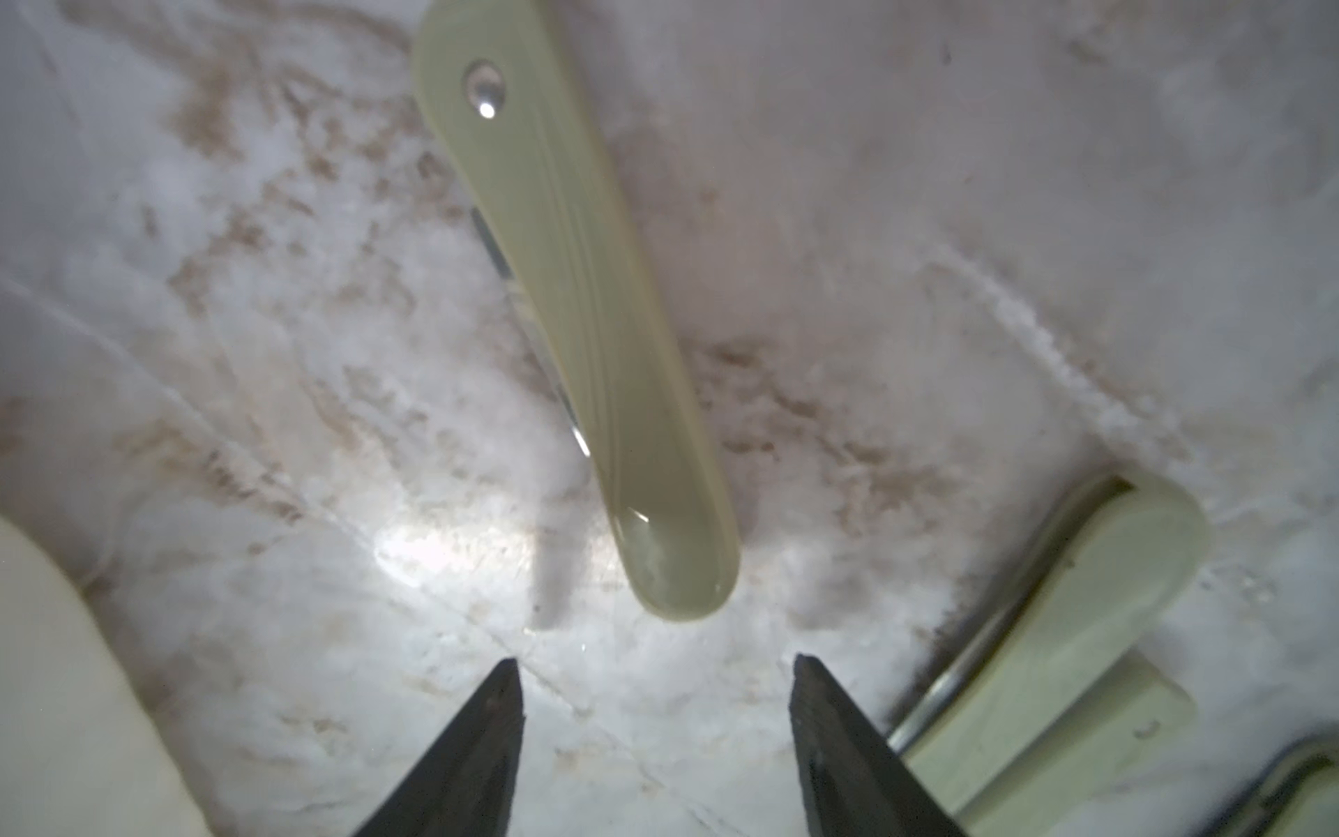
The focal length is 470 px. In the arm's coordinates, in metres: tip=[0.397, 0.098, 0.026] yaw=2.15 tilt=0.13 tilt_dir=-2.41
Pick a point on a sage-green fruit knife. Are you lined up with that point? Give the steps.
Sage-green fruit knife: at (504, 106)
Spot straight below the gripper: (665, 639)
Gap right in the image: about -0.025 m
Gap up in the image: about 0.097 m
Image right, in the arm's axes = (cos(yaw), sin(yaw)) = (cos(2.15), sin(2.15)) = (-0.547, 0.837)
Image up, in the arm's axes = (-sin(yaw), cos(yaw)) = (-0.837, -0.547)
Move = gap right * image right + gap up * image up = -0.025 * (-0.547, 0.837) + 0.097 * (-0.837, -0.547) = (-0.068, -0.074) m
Goal = tip + move = (0.397, 0.098) + (-0.068, -0.074) = (0.329, 0.024) m
Distance to move = sqrt((-0.068)^2 + (-0.074)^2) = 0.100 m
Lined up (within 0.02 m)? 0.100 >= 0.02, so no
